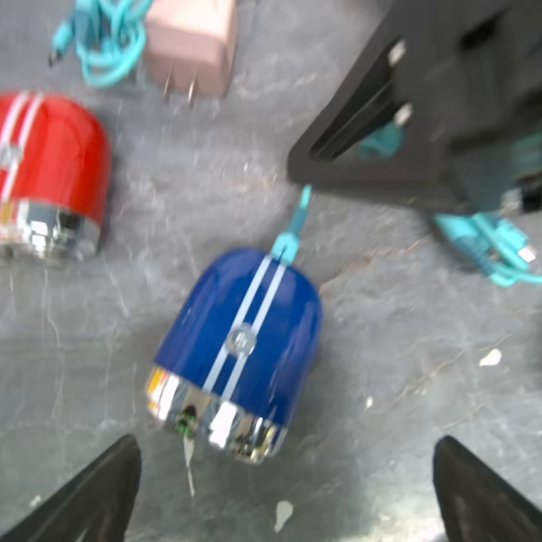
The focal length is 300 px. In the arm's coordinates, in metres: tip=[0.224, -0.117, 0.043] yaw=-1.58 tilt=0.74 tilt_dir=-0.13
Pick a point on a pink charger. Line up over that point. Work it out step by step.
Pink charger: at (190, 42)
Going straight down, the gripper lands at: (284, 438)
Offset right in the image ≈ -0.045 m
Offset up in the image ≈ 0.166 m
Image right, in the arm's axes = (cos(yaw), sin(yaw)) = (cos(-1.58), sin(-1.58)) = (-0.009, -1.000)
Image up, in the arm's axes = (-sin(yaw), cos(yaw)) = (1.000, -0.009)
Move = offset right × image right + offset up × image up = -0.045 × (-0.009, -1.000) + 0.166 × (1.000, -0.009) = (0.166, 0.044) m
Goal = tip + move = (0.224, -0.117) + (0.166, 0.044) = (0.390, -0.073) m
Distance to move = √(0.166² + 0.044²) = 0.172 m
Lined up already (within 0.02 m)? 0.172 ≥ 0.02, so no
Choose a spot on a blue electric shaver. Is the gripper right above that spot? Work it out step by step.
Blue electric shaver: at (241, 338)
Going straight down, the gripper lands at: (284, 438)
Offset right in the image ≈ -0.015 m
Offset up in the image ≈ 0.032 m
Image right, in the arm's axes = (cos(yaw), sin(yaw)) = (cos(-1.58), sin(-1.58)) = (-0.009, -1.000)
Image up, in the arm's axes = (-sin(yaw), cos(yaw)) = (1.000, -0.009)
Move = offset right × image right + offset up × image up = -0.015 × (-0.009, -1.000) + 0.032 × (1.000, -0.009) = (0.032, 0.015) m
Goal = tip + move = (0.224, -0.117) + (0.032, 0.015) = (0.256, -0.102) m
Distance to move = √(0.032² + 0.015²) = 0.035 m
Lined up (within 0.02 m)? 0.035 ≥ 0.02, so no
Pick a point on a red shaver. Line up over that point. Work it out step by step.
Red shaver: at (30, 164)
Going straight down, the gripper lands at: (284, 438)
Offset right in the image ≈ -0.100 m
Offset up in the image ≈ 0.095 m
Image right, in the arm's axes = (cos(yaw), sin(yaw)) = (cos(-1.58), sin(-1.58)) = (-0.009, -1.000)
Image up, in the arm's axes = (-sin(yaw), cos(yaw)) = (1.000, -0.009)
Move = offset right × image right + offset up × image up = -0.100 × (-0.009, -1.000) + 0.095 × (1.000, -0.009) = (0.096, 0.099) m
Goal = tip + move = (0.224, -0.117) + (0.096, 0.099) = (0.320, -0.018) m
Distance to move = √(0.096² + 0.099²) = 0.138 m
Lined up already (within 0.02 m)? 0.138 ≥ 0.02, so no
